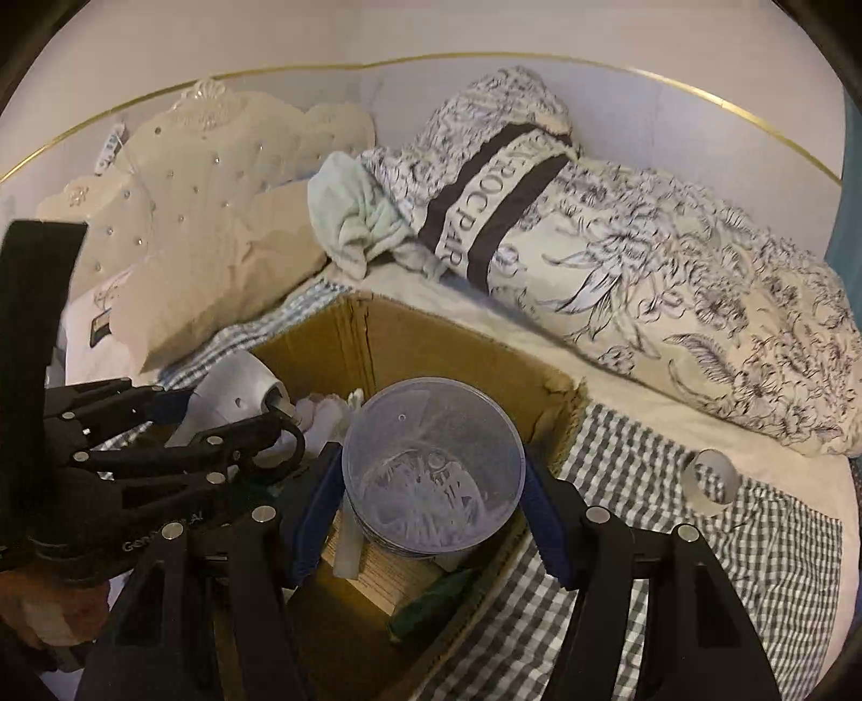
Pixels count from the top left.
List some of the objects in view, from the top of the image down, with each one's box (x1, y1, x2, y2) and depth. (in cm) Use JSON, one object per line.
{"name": "light green towel", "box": [308, 152, 446, 279], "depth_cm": 59.0}
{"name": "beige pillow", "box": [110, 182, 326, 372], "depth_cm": 42.2}
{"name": "checkered cloth", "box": [99, 280, 349, 449], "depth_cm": 39.2}
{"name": "cardboard box", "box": [255, 293, 586, 701], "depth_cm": 33.3}

